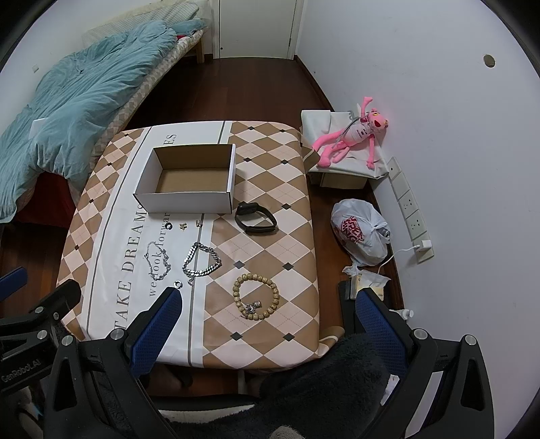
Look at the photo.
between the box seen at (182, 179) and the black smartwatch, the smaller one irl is the black smartwatch.
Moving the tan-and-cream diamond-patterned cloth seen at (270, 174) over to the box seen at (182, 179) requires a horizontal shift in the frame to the left.
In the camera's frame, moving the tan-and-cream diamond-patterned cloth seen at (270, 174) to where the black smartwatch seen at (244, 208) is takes 4.7 centimetres to the left, 8.2 centimetres down and 7.7 centimetres back.
